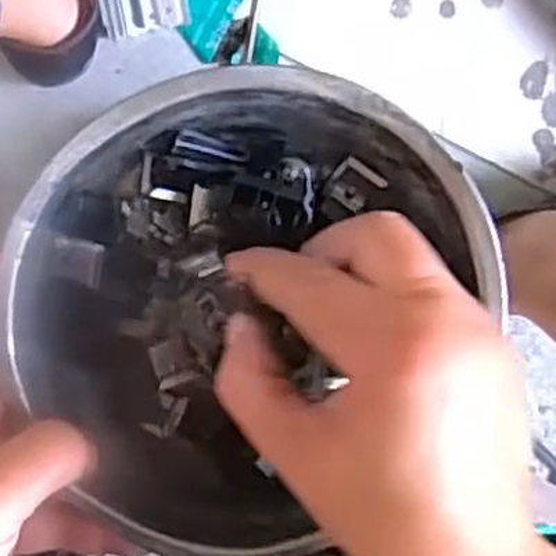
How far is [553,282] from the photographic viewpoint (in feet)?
2.193

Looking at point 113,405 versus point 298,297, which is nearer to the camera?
point 298,297

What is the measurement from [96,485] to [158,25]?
0.450m

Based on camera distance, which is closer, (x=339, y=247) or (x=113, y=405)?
(x=339, y=247)

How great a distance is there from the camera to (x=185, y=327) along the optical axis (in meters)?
0.395

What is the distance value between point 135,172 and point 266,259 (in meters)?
0.075

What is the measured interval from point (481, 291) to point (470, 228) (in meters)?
0.024

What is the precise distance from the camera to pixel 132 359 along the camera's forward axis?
0.386 meters

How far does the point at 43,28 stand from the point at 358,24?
10.78 inches

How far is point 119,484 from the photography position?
0.372m

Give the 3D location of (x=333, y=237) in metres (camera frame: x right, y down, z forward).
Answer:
(0.019, -0.014, 0.325)

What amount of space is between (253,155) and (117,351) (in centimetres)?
9.7

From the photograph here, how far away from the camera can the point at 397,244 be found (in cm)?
31.1

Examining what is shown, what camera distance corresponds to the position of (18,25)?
0.588m

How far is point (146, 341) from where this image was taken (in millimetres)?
388

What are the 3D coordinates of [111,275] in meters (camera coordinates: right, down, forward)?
(-0.064, -0.001, 0.359)

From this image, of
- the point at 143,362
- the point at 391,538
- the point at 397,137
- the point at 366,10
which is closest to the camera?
the point at 391,538

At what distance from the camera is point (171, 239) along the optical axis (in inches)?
14.69

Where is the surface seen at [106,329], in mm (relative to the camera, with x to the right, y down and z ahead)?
(-71, 21, 384)

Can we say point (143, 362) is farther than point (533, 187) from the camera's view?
No

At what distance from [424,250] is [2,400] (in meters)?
0.160

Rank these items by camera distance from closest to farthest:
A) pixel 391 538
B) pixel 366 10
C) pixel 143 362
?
pixel 391 538 → pixel 143 362 → pixel 366 10

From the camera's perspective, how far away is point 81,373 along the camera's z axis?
1.242 feet
